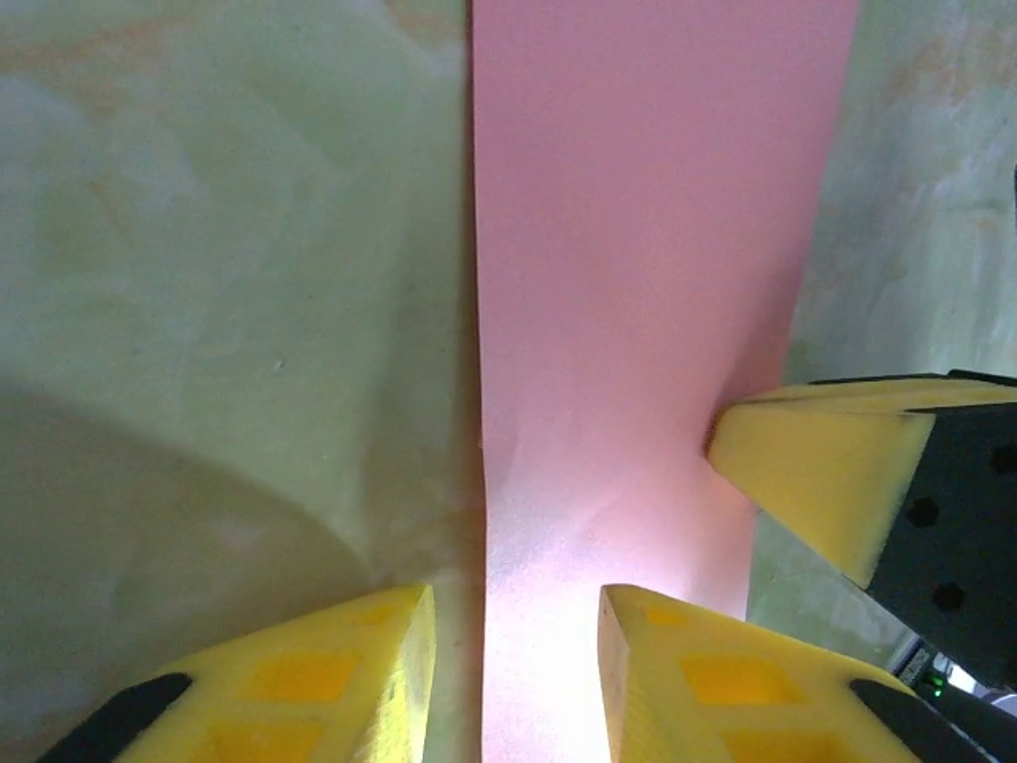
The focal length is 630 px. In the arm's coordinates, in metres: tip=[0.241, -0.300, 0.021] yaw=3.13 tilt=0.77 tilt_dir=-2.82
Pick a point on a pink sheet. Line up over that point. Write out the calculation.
Pink sheet: at (655, 134)
Going straight down, the gripper lands at: (477, 551)
Offset right in the image ≈ 0.037 m
Offset up in the image ≈ 0.066 m
Image right, in the arm's axes = (cos(yaw), sin(yaw)) = (cos(3.13), sin(3.13)) = (-1.000, 0.012)
Image up, in the arm's axes = (-sin(yaw), cos(yaw)) = (-0.012, -1.000)
Move = offset right * image right + offset up * image up = 0.037 * (-1.000, 0.012) + 0.066 * (-0.012, -1.000) = (-0.038, -0.066) m
New position = tip + move = (0.241, -0.300) + (-0.038, -0.066) = (0.203, -0.366) m
Length of the move = sqrt((-0.038)^2 + (-0.066)^2) = 0.076 m
Lined up before moving (within 0.02 m)? 0.076 >= 0.02, so no
